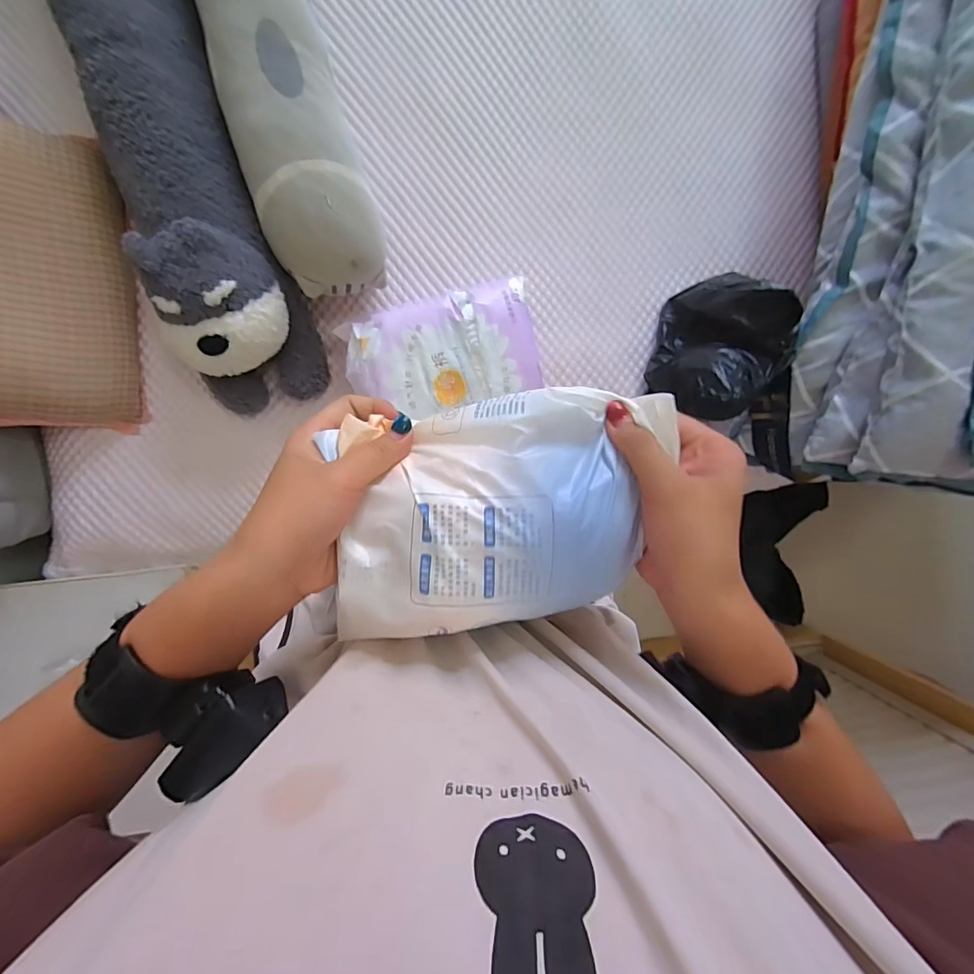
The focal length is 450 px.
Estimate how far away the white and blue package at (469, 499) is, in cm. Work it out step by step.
Edges: (338, 542), (641, 540)
Actual span ≈ 17.0 cm
Span in the image = √((641 − 338)² + (542 − 540)²) = 303 px
Depth = focal length × actual span ÷ span in the image = 450 × 17.0 ÷ 303 = 25.2 cm
